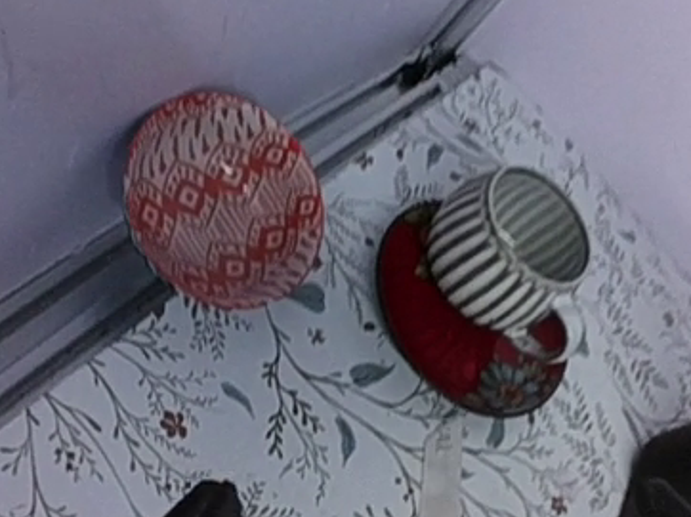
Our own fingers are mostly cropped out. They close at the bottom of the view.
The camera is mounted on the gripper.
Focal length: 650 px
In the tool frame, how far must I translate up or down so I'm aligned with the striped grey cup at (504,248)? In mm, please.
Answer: 106 mm down
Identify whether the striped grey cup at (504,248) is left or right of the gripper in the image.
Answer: Right
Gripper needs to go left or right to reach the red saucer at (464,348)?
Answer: Right
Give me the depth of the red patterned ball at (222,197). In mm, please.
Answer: 330 mm
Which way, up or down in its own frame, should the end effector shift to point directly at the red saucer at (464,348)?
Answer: Down
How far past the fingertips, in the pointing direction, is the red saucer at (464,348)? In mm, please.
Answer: 267 mm
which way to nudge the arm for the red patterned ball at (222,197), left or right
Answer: Left
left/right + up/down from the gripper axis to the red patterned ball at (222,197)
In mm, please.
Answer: 110 mm to the left, 60 mm down
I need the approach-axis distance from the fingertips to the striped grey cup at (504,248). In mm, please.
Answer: 260 mm
